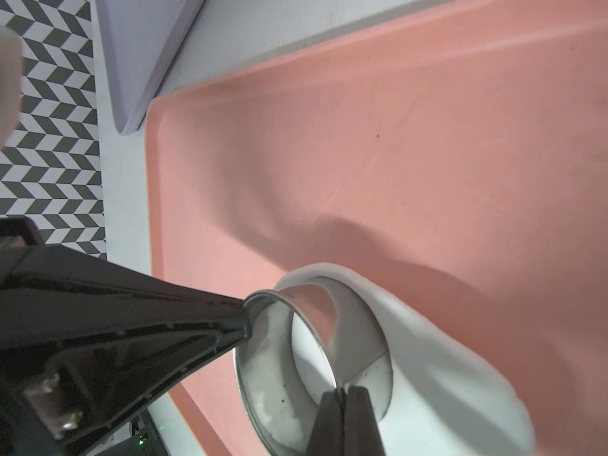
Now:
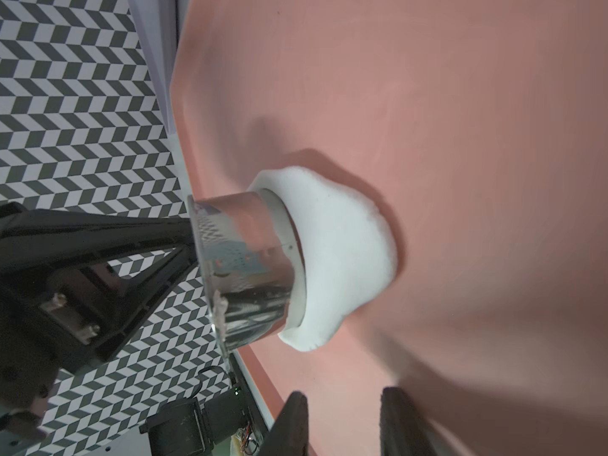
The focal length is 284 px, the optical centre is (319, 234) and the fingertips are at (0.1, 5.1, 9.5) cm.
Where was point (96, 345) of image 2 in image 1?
[70, 440]
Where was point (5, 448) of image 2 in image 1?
out of view
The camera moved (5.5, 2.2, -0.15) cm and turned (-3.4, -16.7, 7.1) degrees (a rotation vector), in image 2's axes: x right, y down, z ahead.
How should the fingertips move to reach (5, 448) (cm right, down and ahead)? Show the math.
In image 1: out of view, so can't triangulate
Estimated depth ≈ 12.3 cm
Right of the camera ≈ -13.7 cm
Down from the camera ≈ 8.6 cm
Offset = (right, down, depth) − fingertips = (-13.7, 8.6, 12.3) − (0.1, 5.1, 9.5) = (-13.8, 3.5, 2.8) cm
Between the fingers? no
